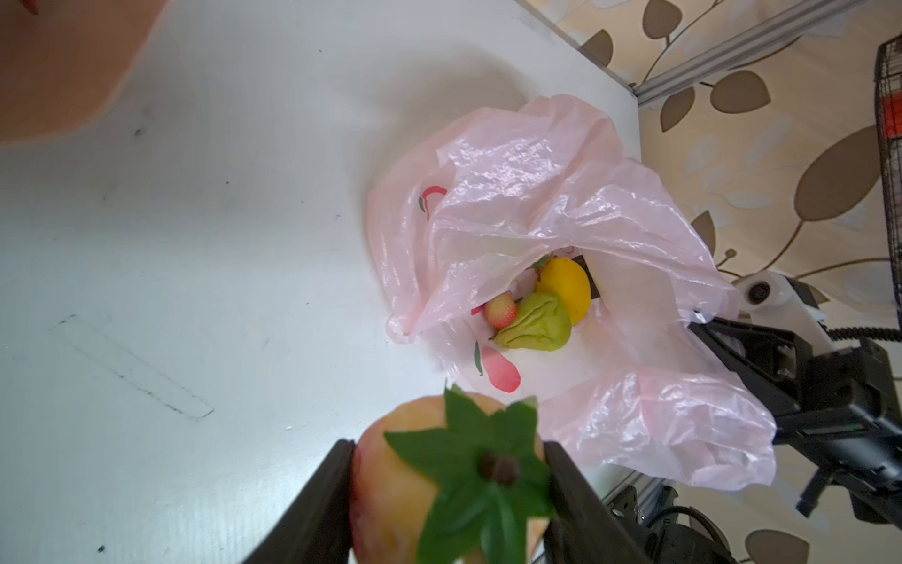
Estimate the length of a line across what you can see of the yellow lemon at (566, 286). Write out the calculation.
Real span ≈ 7.8 cm
Endpoints: (545, 266), (589, 308)
Apparent span = √((589 − 545)² + (308 − 266)²) = 61 px
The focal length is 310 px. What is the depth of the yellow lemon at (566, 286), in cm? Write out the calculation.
Distance from the camera = focal length × real span / apparent span = 310 × 7.8 / 61 = 39.6 cm
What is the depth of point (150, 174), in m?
0.198
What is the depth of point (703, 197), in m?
0.656
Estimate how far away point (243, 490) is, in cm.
21.8
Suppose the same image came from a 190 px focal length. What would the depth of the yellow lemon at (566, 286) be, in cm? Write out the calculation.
Distance from the camera = focal length × real span / apparent span = 190 × 7.8 / 61 = 24.3 cm
